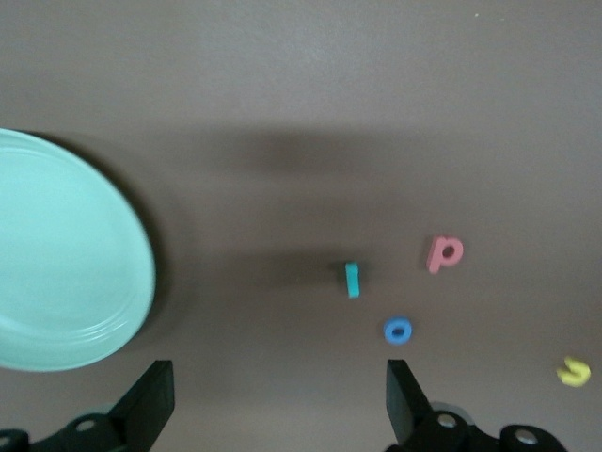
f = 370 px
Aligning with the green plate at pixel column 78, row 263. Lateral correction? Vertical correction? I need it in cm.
left: 17.3 / up: 2.4
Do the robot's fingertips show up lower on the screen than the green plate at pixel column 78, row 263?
yes
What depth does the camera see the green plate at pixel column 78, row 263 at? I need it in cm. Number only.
29.5
